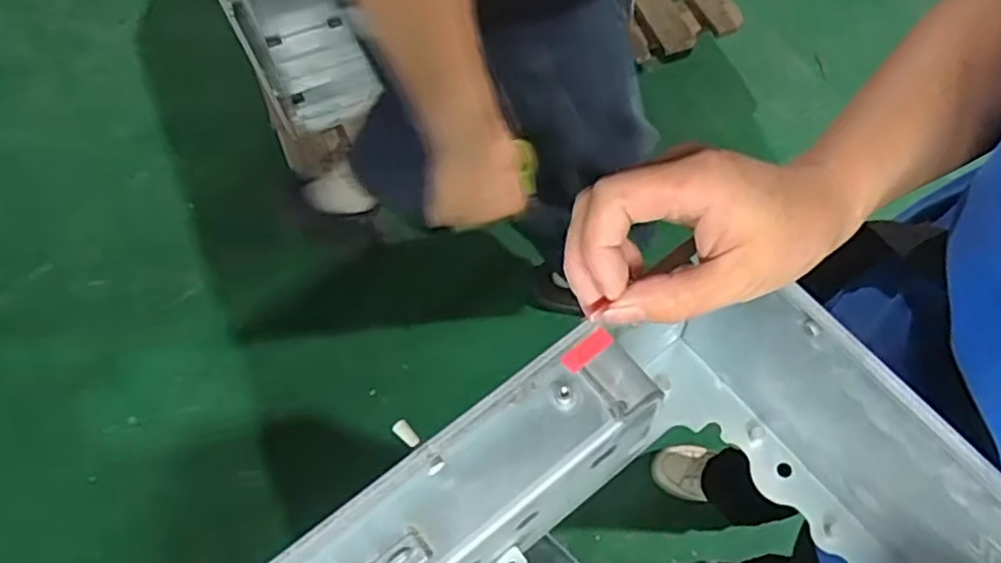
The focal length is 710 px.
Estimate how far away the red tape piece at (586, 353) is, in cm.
28.9
